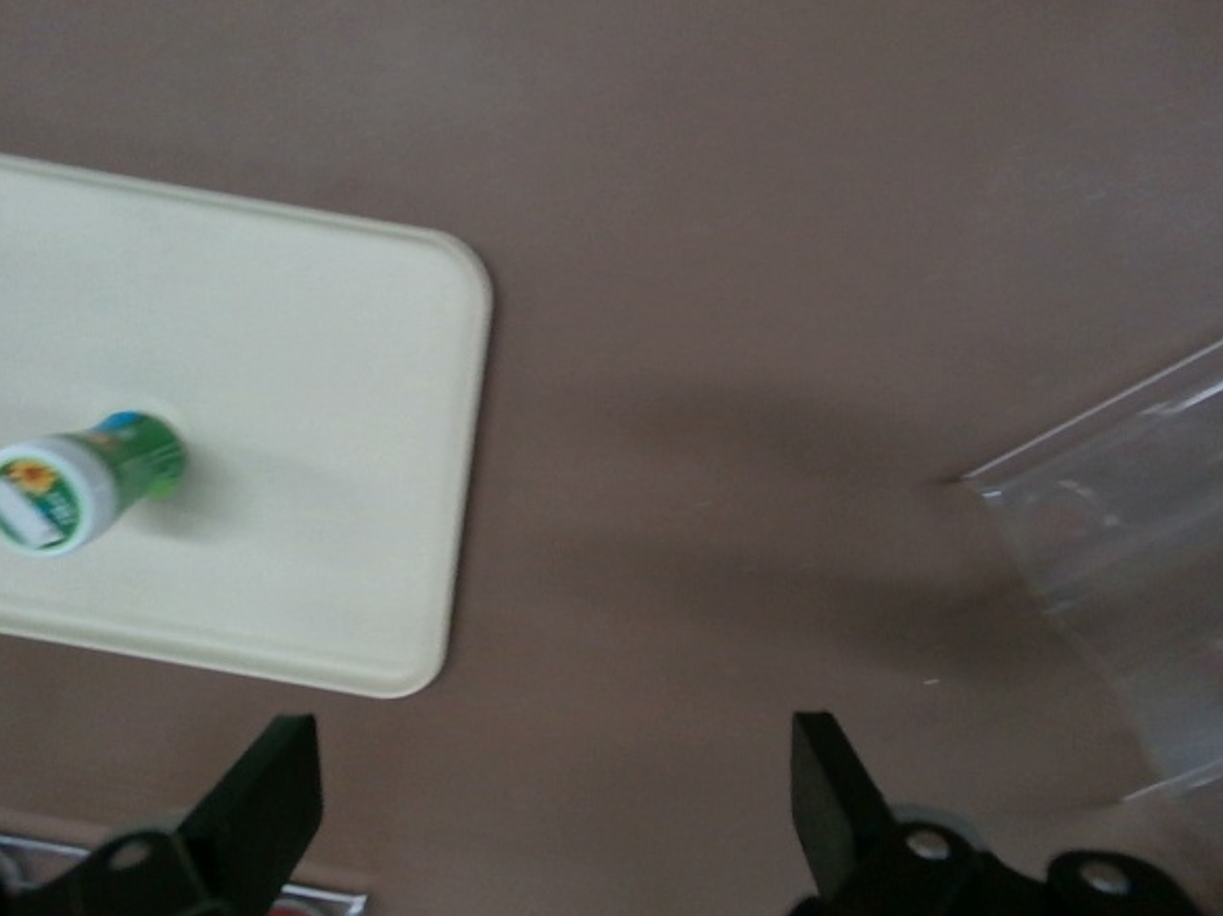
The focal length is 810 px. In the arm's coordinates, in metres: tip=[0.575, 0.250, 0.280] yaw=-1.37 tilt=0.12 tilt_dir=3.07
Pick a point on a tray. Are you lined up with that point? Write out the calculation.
Tray: at (329, 358)
Going straight down, the gripper lands at: (609, 414)
Gap right in the picture: about -0.148 m
Gap up in the picture: about 0.034 m
Picture right, in the arm's axes = (cos(yaw), sin(yaw)) = (cos(-1.37), sin(-1.37)) = (0.199, -0.980)
Picture up, in the arm's axes = (-sin(yaw), cos(yaw)) = (0.980, 0.199)
Move = gap right * picture right + gap up * picture up = -0.148 * (0.199, -0.980) + 0.034 * (0.980, 0.199) = (0.004, 0.152) m
New position = tip + move = (0.575, 0.250) + (0.004, 0.152) = (0.579, 0.402) m
Distance to move = sqrt(0.004^2 + 0.152^2) = 0.152 m
Lined up (within 0.02 m)? 0.152 >= 0.02, so no
